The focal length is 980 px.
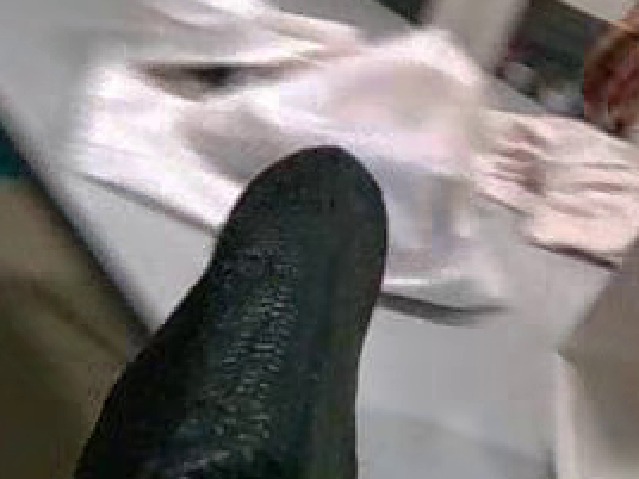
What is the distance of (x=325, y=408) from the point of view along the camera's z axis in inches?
2.73

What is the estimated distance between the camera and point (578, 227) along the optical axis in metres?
0.613

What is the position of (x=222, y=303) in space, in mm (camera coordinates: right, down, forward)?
(-7, 4, 72)

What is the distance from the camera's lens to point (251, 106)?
482 millimetres

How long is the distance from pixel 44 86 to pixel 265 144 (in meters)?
0.130

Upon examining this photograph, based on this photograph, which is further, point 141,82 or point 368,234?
point 141,82

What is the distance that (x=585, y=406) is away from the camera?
35.3 centimetres

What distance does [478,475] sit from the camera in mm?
355

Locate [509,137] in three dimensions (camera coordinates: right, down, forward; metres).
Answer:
(0.144, -0.077, 0.730)

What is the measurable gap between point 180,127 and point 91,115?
0.043 metres

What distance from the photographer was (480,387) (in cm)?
41.5

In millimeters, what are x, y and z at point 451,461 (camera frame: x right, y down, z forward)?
(48, 79, 356)

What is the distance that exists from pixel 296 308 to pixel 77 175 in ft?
1.262

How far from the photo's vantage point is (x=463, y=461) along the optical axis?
1.180 ft

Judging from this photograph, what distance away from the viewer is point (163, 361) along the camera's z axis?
0.228ft

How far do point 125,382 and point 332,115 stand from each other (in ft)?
1.342

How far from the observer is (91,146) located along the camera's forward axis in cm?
46.7

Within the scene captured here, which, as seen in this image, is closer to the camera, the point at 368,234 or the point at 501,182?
the point at 368,234

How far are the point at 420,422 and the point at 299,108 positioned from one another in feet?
0.575
